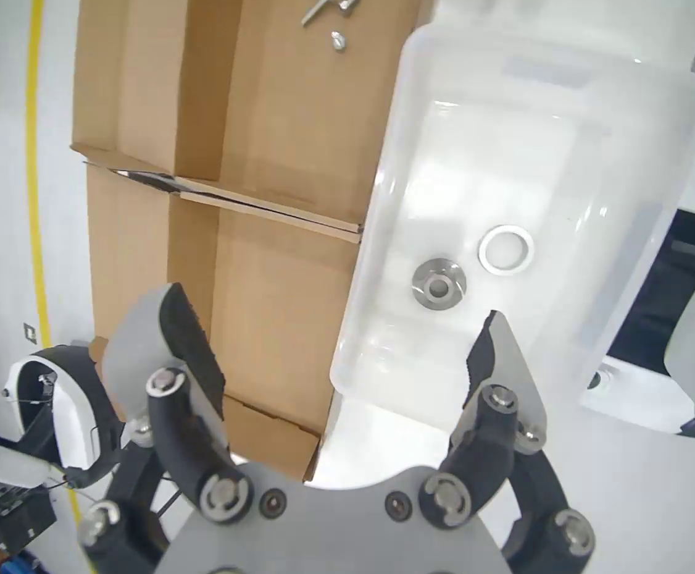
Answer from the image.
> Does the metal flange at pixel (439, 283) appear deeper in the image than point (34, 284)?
No
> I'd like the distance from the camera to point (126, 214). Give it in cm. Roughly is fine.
Somewhere near 42 centimetres.
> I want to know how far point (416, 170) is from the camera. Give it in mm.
304 millimetres or so.
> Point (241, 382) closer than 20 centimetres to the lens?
No
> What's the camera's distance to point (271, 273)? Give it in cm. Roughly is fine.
It's 37 centimetres away.
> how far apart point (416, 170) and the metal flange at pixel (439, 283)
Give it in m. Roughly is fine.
It's about 0.12 metres.
